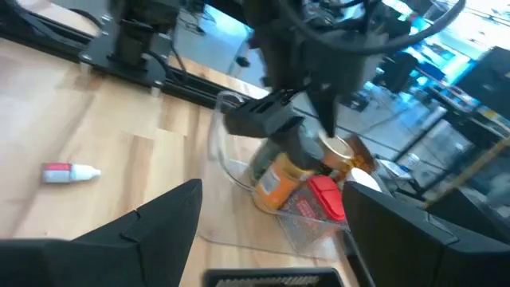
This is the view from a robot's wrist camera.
Swiping the small bottle at (60,172) away from the gripper: left or right, from the camera's view? Format: JSON
=> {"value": "left"}
In the picture, is moving to the small bottle at (60,172) from the centre a move away from or towards the left edge? Format: JSON
=> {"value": "towards"}
